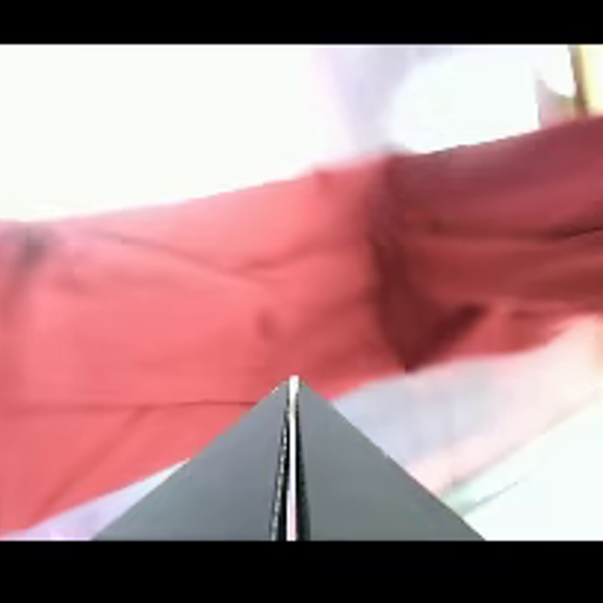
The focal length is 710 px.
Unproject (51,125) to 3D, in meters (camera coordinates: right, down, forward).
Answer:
(-0.167, -0.118, 0.472)

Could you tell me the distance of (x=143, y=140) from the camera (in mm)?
506

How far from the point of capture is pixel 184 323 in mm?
502

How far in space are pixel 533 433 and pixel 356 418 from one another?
0.707 feet

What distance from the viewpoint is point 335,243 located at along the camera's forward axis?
58.0 centimetres

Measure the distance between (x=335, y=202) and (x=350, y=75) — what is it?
0.368 ft

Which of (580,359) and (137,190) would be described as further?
(580,359)

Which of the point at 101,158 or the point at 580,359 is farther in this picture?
the point at 580,359

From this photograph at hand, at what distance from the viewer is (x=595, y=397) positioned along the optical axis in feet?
2.486

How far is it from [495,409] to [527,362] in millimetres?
64

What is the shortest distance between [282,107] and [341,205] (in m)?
0.091

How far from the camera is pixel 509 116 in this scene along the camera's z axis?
2.305ft

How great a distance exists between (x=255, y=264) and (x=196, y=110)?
0.122 metres

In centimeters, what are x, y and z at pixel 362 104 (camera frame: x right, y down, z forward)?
(5.2, -16.8, 60.8)

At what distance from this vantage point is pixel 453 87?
66.4cm

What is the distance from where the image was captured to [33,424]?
17.55 inches

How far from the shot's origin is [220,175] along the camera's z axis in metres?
0.538

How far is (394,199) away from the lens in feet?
1.954

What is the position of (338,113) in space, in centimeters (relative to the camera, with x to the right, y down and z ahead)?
(3.1, -15.7, 59.4)

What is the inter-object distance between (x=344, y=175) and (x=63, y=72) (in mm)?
232
